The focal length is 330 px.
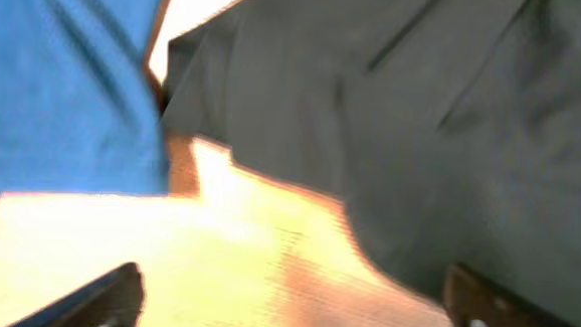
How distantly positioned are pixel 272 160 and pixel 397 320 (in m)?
0.141

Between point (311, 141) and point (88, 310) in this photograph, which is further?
point (311, 141)

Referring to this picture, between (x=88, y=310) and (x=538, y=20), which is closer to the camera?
(x=88, y=310)

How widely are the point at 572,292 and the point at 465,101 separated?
0.533 ft

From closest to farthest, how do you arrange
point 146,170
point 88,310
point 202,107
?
point 88,310 < point 146,170 < point 202,107

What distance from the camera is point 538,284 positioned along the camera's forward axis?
0.228 meters

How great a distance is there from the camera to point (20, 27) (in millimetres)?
183

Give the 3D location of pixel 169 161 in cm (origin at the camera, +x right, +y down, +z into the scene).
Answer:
(-6.8, -0.1, 18.5)

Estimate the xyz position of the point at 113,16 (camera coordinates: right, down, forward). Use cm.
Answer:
(-10.0, -8.3, 18.4)

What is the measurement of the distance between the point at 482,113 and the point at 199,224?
200 millimetres

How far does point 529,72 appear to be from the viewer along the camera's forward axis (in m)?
0.212

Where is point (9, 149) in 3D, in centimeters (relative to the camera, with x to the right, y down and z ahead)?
(-16.1, -0.8, 18.8)

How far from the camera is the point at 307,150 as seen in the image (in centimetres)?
20.9

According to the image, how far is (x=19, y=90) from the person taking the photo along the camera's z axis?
7.31 inches

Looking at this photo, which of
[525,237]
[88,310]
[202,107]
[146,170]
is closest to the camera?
[88,310]

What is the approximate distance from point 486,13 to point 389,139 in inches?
4.03

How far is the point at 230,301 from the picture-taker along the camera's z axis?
21.5 cm

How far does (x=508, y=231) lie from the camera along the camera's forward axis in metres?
0.223

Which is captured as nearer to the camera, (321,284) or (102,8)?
(102,8)

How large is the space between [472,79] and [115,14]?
0.222m

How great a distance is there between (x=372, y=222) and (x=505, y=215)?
9.4cm

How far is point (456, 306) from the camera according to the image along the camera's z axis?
3.48 inches

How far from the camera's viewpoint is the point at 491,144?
8.48 inches
